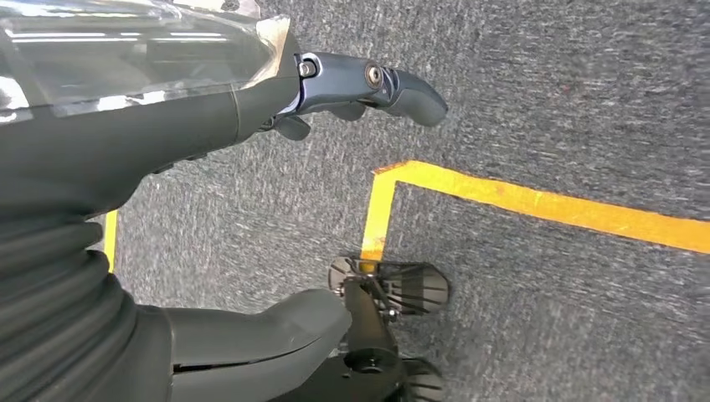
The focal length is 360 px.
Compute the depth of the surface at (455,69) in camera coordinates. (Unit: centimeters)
I'd say 64.0 centimeters.
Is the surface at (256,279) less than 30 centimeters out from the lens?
No
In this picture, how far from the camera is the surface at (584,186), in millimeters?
Roughly 602 millimeters.
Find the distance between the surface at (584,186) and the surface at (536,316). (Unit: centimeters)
Estimated: 23.6 centimeters.
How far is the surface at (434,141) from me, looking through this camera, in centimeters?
The surface at (434,141) sits about 65.1 centimeters away.
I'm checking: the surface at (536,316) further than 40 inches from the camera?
No
